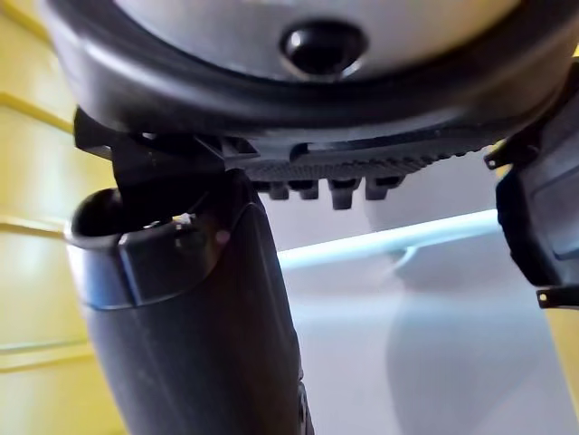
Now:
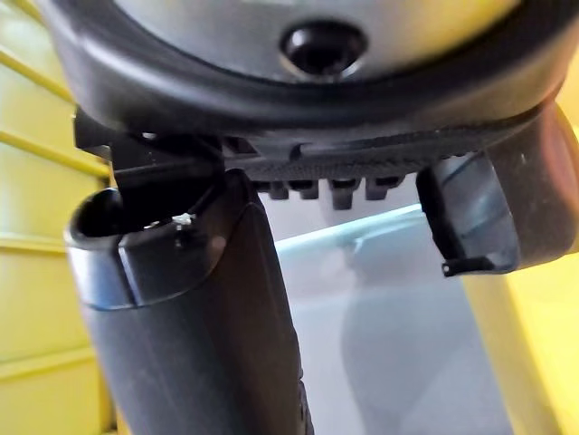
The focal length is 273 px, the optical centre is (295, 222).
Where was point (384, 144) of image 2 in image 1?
on the gripper
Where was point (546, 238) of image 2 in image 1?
out of view
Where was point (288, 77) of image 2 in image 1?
moved
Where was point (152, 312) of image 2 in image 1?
on the gripper
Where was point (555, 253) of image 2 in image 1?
out of view
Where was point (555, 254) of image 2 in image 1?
out of view
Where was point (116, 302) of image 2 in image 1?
on the gripper
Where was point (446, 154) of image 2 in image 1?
on the gripper
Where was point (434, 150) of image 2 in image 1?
on the gripper
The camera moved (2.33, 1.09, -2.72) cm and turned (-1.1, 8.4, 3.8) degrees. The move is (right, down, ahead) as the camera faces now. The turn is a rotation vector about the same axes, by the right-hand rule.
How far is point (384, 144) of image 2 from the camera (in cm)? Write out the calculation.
Match in image 1: it moves with the camera, so can't triangulate
Estimated depth ~ 6.8 cm
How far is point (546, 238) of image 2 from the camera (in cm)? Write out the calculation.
Match in image 1: out of view, so can't triangulate
Estimated depth ~ 10.1 cm
